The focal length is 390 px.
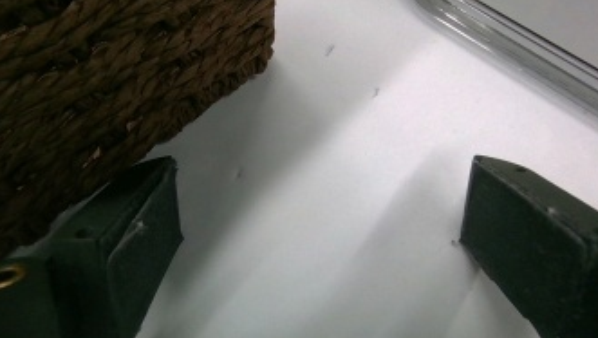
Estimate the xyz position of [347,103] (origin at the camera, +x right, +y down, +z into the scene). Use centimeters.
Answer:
(1.5, -2.0, 12.1)

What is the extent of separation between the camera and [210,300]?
9.3 centimetres

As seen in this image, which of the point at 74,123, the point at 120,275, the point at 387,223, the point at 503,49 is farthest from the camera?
the point at 503,49

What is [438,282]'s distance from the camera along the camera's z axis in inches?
3.85

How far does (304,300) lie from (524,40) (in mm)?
114

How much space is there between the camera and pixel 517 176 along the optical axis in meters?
0.079

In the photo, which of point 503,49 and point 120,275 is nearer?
point 120,275

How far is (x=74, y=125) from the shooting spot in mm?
83

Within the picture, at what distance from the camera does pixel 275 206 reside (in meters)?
0.105

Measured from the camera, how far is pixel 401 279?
98 millimetres

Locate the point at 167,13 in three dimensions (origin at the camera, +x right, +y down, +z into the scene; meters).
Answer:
(-0.029, -0.034, 0.082)

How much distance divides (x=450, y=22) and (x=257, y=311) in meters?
0.116

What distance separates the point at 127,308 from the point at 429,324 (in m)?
0.067

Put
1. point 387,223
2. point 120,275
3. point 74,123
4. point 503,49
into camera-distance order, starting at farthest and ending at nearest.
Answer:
point 503,49, point 387,223, point 74,123, point 120,275

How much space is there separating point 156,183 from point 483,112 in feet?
0.323

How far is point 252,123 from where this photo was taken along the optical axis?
116 millimetres

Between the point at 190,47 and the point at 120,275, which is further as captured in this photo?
the point at 190,47

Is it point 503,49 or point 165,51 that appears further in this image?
point 503,49

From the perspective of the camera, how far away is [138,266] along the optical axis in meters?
0.066

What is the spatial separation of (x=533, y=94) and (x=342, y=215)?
7.5 cm

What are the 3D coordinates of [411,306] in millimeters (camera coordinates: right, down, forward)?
(26, 33, 95)

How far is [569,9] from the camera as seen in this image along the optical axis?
0.143 metres

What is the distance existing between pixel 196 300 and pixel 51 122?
0.051m
